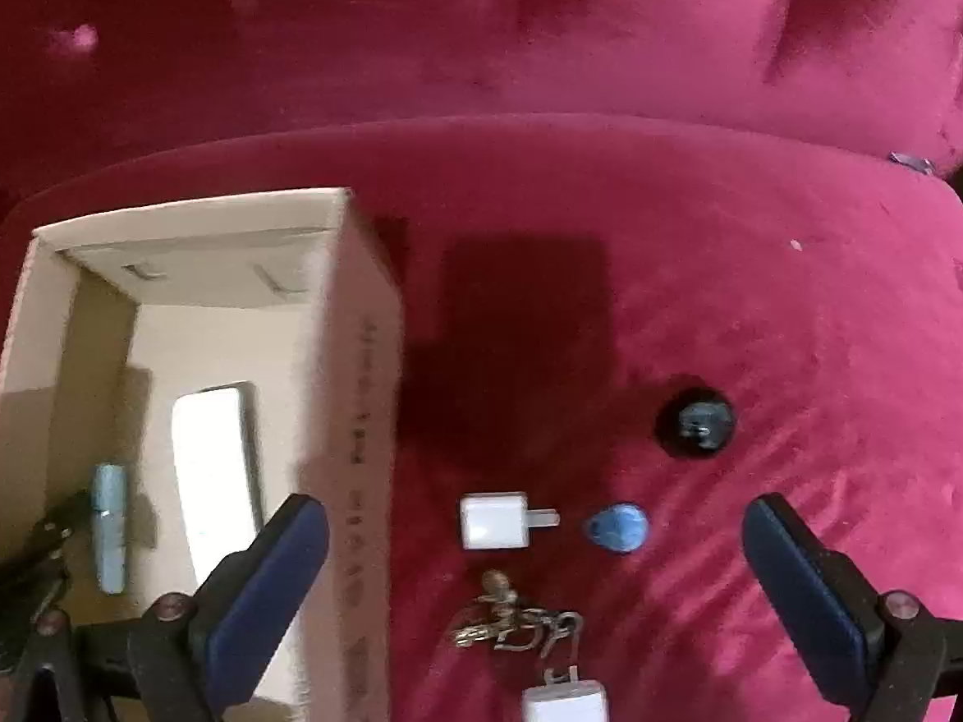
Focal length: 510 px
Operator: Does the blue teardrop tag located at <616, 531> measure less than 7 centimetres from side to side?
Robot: yes
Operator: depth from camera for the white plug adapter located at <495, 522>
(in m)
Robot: around 0.225 metres
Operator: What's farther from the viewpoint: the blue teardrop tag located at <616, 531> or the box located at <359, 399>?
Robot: the blue teardrop tag
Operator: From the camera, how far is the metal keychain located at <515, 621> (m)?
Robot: around 0.233 metres
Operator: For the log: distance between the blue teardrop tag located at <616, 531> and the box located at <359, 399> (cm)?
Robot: around 14.2 centimetres
